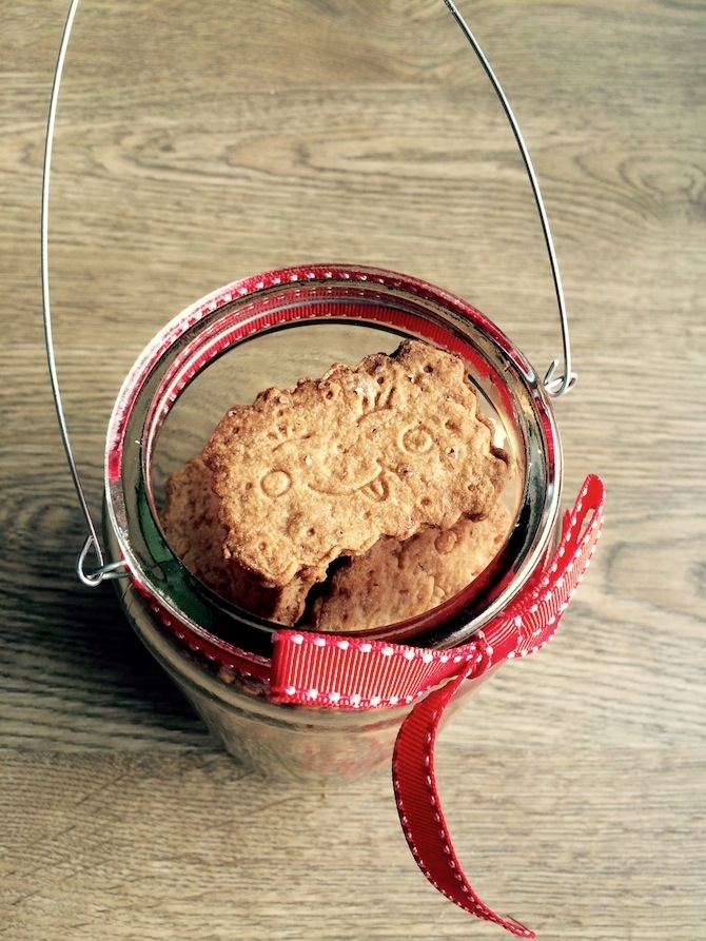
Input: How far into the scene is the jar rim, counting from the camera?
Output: ~15.7 inches
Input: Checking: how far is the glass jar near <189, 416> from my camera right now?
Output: ~16.0 inches
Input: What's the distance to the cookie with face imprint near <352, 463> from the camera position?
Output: ~14.4 inches
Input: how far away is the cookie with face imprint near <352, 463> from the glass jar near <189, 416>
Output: ~2.2 inches
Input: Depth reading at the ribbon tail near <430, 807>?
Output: ~14.9 inches
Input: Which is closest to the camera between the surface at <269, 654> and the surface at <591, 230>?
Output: The surface at <269, 654>
